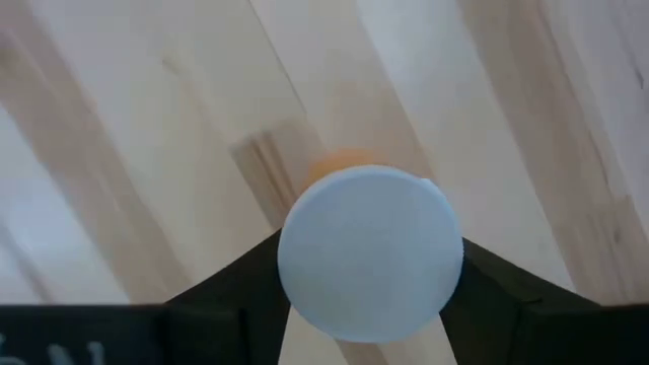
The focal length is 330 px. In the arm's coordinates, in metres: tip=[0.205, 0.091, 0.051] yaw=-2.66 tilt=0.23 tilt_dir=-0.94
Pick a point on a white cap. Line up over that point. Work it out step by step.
White cap: pixel (370, 254)
Where the gripper would land: (360, 239)
Gap right in the image ≈ 0.001 m
Gap up in the image ≈ 0.006 m (as if seen from straight overhead; perspective puts the point's pixel below the landing spot)
Image right, in the arm's axes = (cos(yaw), sin(yaw)) = (cos(-2.66), sin(-2.66)) = (-0.886, -0.463)
Image up, in the arm's axes = (-sin(yaw), cos(yaw)) = (0.463, -0.886)
Move = gap right · image right + gap up · image up = 0.001 · (-0.886, -0.463) + 0.006 · (0.463, -0.886) = (0.002, -0.006) m
New position = tip + move = (0.205, 0.091) + (0.002, -0.006) = (0.207, 0.085) m
Distance to move = √(0.002² + (-0.006)²) = 0.006 m
Lined up before moving (within 0.02 m)? 0.006 < 0.02, so yes
